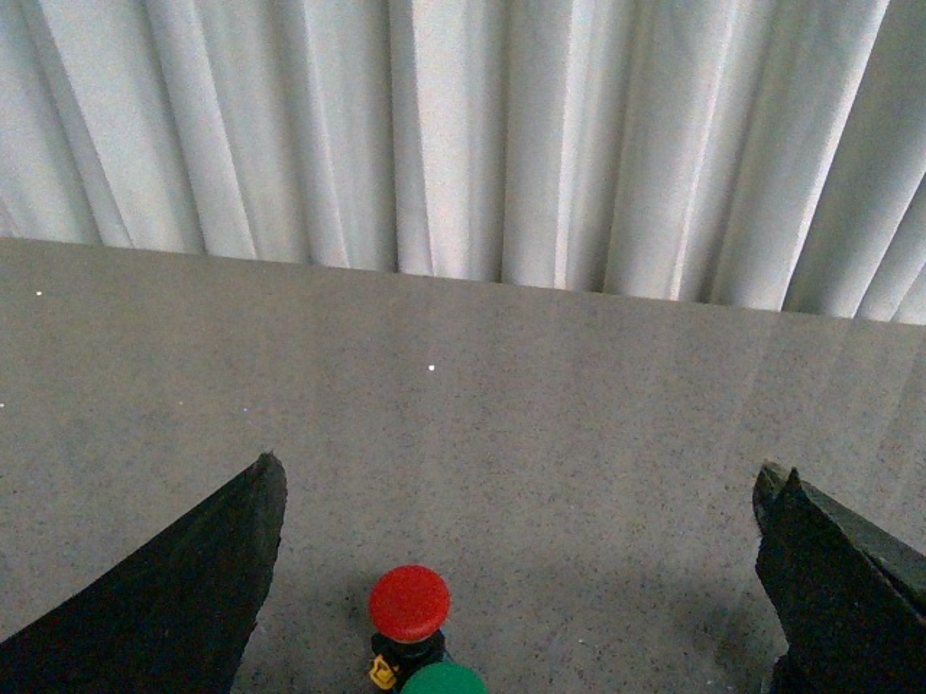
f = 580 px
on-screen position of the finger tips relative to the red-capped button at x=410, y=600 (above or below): above
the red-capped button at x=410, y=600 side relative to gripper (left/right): left
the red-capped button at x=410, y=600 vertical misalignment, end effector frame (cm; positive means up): -16.4
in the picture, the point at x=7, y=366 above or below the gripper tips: above
